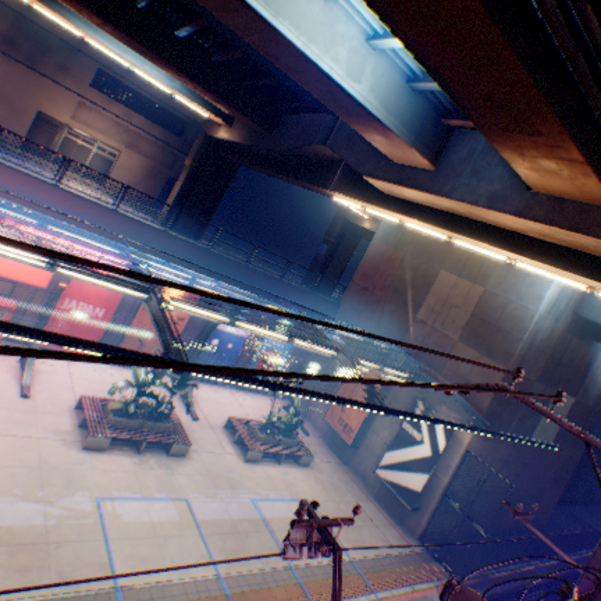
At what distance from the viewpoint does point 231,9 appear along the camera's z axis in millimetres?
9675

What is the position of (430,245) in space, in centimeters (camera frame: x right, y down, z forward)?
(774, -331, 2549)

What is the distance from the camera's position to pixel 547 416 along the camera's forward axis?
5098 millimetres

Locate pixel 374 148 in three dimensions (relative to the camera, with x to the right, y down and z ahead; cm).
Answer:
(278, -565, 1577)

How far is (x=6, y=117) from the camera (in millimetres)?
33988

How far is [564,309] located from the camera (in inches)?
833

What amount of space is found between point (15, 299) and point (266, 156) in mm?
13467

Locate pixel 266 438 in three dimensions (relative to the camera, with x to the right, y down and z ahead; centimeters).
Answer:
(-150, 644, 2200)

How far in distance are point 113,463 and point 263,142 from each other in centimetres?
1567

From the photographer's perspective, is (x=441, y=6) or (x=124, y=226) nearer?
(x=441, y=6)

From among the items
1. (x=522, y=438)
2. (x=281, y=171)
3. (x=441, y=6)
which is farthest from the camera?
(x=281, y=171)

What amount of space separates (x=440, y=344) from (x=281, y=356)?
10.2 meters

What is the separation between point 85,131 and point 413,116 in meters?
33.1

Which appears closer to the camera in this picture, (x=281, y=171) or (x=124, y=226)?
(x=124, y=226)

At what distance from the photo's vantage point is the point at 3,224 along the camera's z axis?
18.8 meters

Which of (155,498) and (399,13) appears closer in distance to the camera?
(399,13)

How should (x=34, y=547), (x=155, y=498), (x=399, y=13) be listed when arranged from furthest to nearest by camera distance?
(x=155, y=498) → (x=34, y=547) → (x=399, y=13)

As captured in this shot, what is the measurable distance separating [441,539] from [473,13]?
23.5m

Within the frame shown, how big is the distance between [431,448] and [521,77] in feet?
59.5

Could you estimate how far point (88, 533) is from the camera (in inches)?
533

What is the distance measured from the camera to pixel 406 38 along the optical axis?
7.06 meters

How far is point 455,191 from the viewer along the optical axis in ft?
40.9

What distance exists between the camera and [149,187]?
134 feet
